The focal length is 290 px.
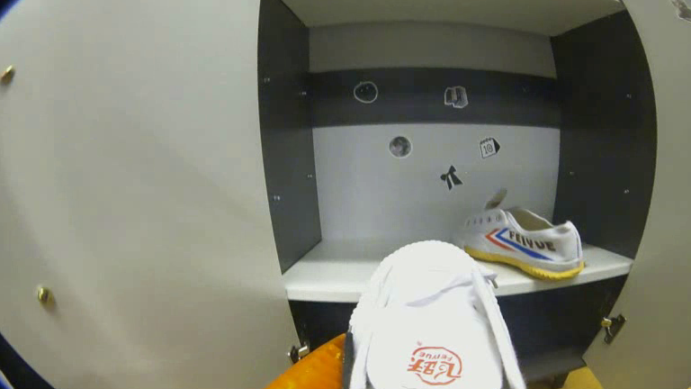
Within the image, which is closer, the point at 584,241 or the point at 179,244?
the point at 179,244

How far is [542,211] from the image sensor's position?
453mm

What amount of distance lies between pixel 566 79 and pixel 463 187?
300 millimetres

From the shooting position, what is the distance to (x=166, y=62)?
12.5 centimetres

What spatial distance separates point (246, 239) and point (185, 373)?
5.13 inches

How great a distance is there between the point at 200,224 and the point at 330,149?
1.122 ft

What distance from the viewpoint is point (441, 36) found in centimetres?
40.2

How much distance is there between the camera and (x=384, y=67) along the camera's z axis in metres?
0.432

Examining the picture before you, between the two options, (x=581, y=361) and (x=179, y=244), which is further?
(x=581, y=361)

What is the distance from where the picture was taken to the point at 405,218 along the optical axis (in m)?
0.498

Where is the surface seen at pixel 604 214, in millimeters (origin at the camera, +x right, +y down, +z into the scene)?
(361, 25, 282)

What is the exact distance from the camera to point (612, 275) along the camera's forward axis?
21.4 centimetres

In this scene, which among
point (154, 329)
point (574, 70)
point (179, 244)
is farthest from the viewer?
point (574, 70)

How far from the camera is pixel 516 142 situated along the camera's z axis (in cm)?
43.2

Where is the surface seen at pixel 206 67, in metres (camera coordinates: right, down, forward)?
(-0.097, -0.100, 0.164)

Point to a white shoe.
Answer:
(429, 316)

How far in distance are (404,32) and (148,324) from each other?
52.9 centimetres

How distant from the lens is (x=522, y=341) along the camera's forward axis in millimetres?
332
